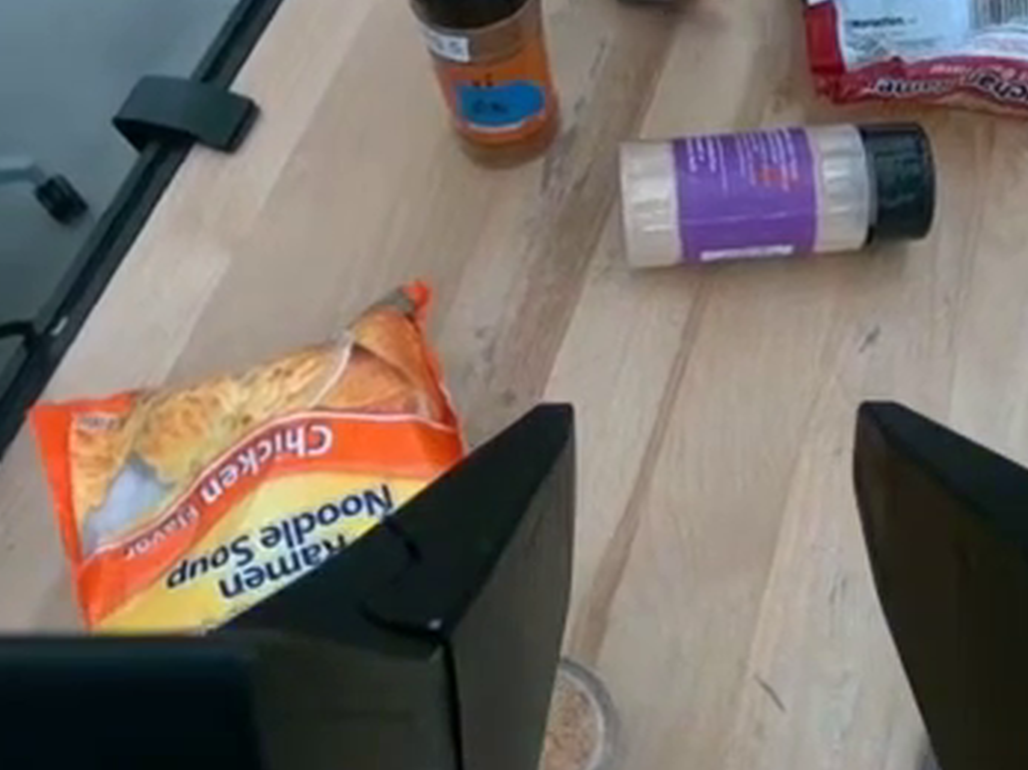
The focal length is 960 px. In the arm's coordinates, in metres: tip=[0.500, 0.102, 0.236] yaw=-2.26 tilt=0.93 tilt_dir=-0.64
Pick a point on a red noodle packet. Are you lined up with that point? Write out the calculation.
Red noodle packet: pixel (973, 4)
Spot straight below the gripper: (700, 726)
Offset right in the picture: about 0.115 m
Offset up in the picture: about 0.246 m
Picture right, in the arm's axes = (cos(yaw), sin(yaw)) = (cos(-2.26), sin(-2.26)) = (-0.636, -0.772)
Picture up, in the arm's axes = (-sin(yaw), cos(yaw)) = (0.772, -0.636)
Move = offset right * picture right + offset up * picture up = 0.115 * (-0.636, -0.772) + 0.246 * (0.772, -0.636) = (0.117, -0.245) m
Target = tip + move = (0.500, 0.102) + (0.117, -0.245) = (0.617, -0.143) m
Length of the move = sqrt(0.117^2 + (-0.245)^2) = 0.272 m
Lined up (within 0.02 m)? 0.272 >= 0.02, so no
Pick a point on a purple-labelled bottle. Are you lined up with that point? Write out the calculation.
Purple-labelled bottle: pixel (780, 191)
Spot straight below the gripper: (700, 726)
Offset right in the picture: about 0.034 m
Offset up in the picture: about 0.165 m
Picture right, in the arm's axes = (cos(yaw), sin(yaw)) = (cos(-2.26), sin(-2.26)) = (-0.636, -0.772)
Picture up, in the arm's axes = (-sin(yaw), cos(yaw)) = (0.772, -0.636)
Move = offset right * picture right + offset up * picture up = 0.034 * (-0.636, -0.772) + 0.165 * (0.772, -0.636) = (0.106, -0.131) m
Target = tip + move = (0.500, 0.102) + (0.106, -0.131) = (0.606, -0.029) m
Length of the move = sqrt(0.106^2 + (-0.131)^2) = 0.169 m
Lined up (within 0.02 m)? 0.169 >= 0.02, so no
